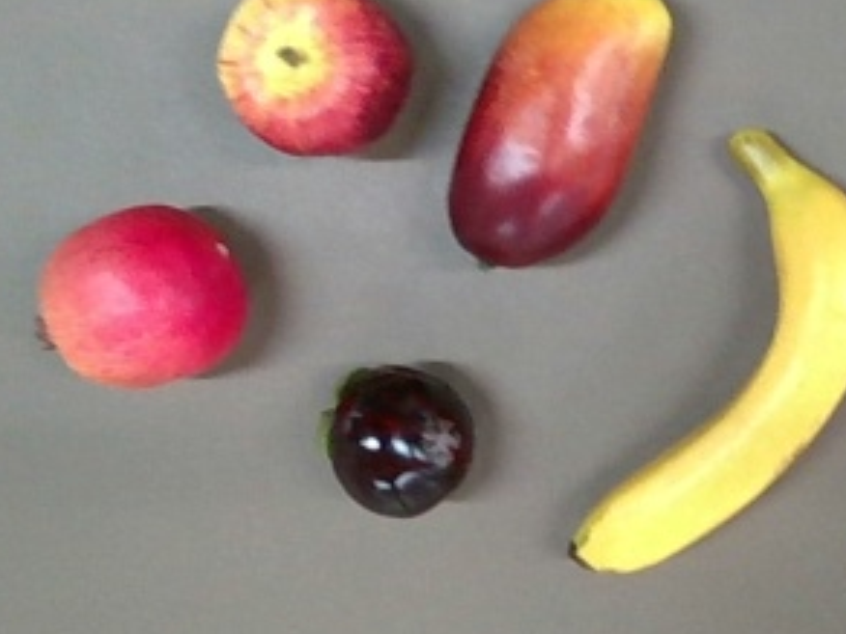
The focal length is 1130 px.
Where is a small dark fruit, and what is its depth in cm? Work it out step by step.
Location: (401, 427)
Endpoints: (399, 366), (399, 516)
Size in pixels = 516 - 366 = 150 px
True size ~ 6.0 cm
Depth = focal length * true size / size in pixels = 1130 * 6.0 / 150 = 45.2 cm
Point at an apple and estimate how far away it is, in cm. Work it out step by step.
Location: (311, 53)
Endpoints: (218, 65), (409, 65)
Size in pixels = 409 - 218 = 191 px
True size ~ 7.1 cm
Depth = focal length * true size / size in pixels = 1130 * 7.1 / 191 = 42.0 cm
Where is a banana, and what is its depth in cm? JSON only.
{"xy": [670, 502], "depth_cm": 44.6}
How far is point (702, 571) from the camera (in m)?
0.484
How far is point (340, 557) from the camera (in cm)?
50.5
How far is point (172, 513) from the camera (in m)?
0.513
